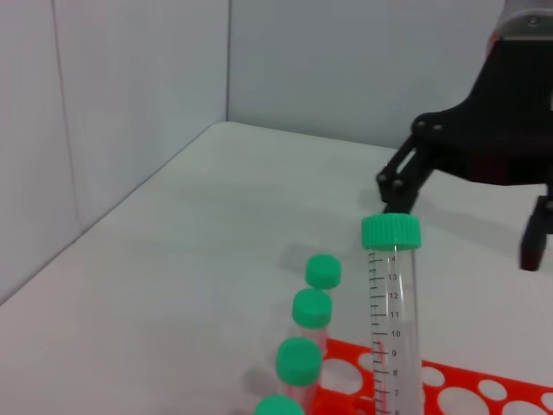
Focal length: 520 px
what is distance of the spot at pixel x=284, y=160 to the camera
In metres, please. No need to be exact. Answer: 0.70 m
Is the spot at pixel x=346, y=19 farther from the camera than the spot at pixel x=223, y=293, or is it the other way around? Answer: the spot at pixel x=346, y=19
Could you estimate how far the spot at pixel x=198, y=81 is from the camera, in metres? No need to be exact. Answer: 0.70 m
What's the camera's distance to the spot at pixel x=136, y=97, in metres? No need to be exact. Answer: 0.55 m
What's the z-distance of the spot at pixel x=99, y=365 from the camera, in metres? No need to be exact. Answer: 0.38 m
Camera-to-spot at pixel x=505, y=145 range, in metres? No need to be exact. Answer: 0.26 m
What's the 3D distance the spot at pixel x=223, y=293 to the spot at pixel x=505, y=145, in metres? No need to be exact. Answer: 0.27 m
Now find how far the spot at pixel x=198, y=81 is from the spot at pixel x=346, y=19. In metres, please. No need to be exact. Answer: 0.22 m
